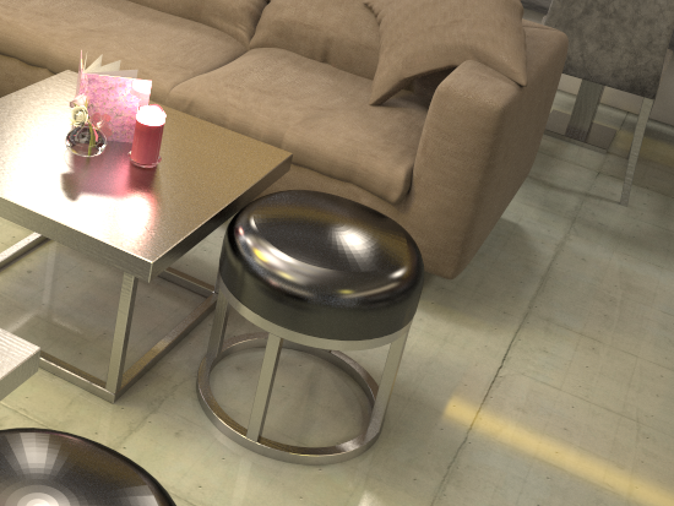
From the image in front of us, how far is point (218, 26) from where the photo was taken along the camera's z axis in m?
3.28

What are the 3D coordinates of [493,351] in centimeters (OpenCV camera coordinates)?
(39, 24, 282)

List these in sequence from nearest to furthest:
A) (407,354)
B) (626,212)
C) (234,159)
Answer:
(234,159) → (407,354) → (626,212)

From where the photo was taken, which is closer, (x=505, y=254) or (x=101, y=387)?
(x=101, y=387)

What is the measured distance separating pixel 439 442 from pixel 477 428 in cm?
12

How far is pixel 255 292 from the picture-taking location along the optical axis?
7.00 ft

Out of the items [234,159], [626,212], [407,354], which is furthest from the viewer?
[626,212]

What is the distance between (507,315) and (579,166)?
1.21 meters

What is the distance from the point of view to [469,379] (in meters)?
2.69

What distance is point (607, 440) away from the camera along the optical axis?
2604 millimetres

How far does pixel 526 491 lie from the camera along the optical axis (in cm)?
238

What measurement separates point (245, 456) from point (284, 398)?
0.73 ft

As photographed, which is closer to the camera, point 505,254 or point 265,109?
point 265,109

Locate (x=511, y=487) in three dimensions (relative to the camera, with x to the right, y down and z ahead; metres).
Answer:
(0.36, 0.48, 2.38)

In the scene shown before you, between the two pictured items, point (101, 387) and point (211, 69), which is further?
point (211, 69)

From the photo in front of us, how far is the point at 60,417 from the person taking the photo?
7.31ft

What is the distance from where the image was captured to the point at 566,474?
2461 millimetres

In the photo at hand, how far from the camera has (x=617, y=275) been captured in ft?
10.9

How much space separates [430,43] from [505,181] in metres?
0.41

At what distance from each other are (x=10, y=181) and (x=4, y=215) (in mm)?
80

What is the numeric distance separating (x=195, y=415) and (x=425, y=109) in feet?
3.84

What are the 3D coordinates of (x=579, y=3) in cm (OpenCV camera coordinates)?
(79, -81, 354)

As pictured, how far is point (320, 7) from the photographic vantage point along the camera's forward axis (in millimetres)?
3146
